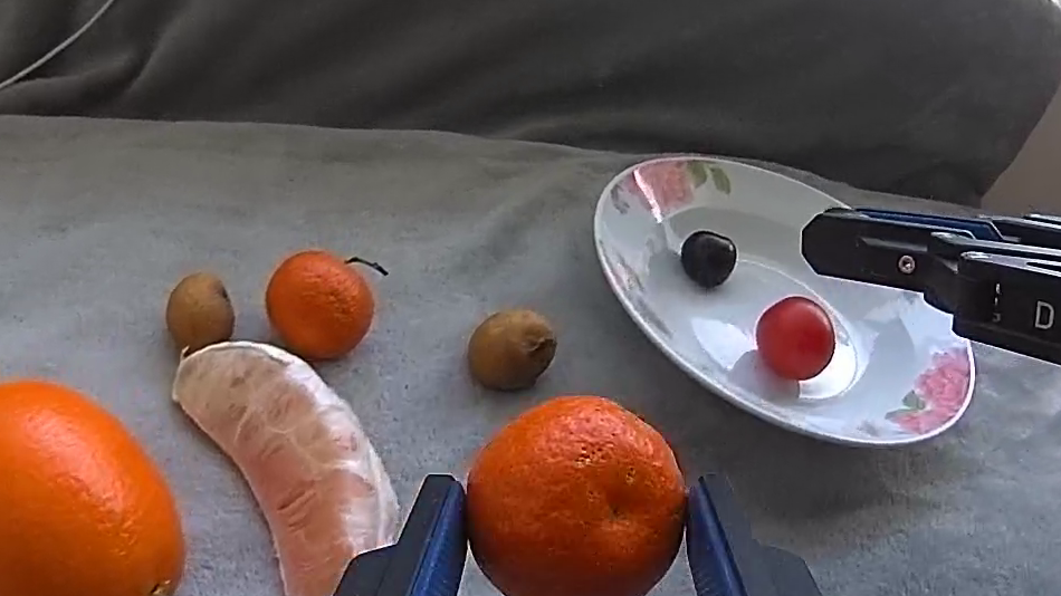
1. What's the as-the-crow-flies distance from the small mandarin near column 321, row 304 to the plate near column 648, row 201?
Around 158 mm
2. How far is the small mandarin from where the picture was taken?
Around 205 mm
3. Is the breadth of the red cherry tomato smaller than 18 mm? Answer yes or no.
No
4. What's the depth to the peeled citrus segment?
Around 174 mm
5. From where the camera stands, is the red cherry tomato or the plate closer?
The red cherry tomato
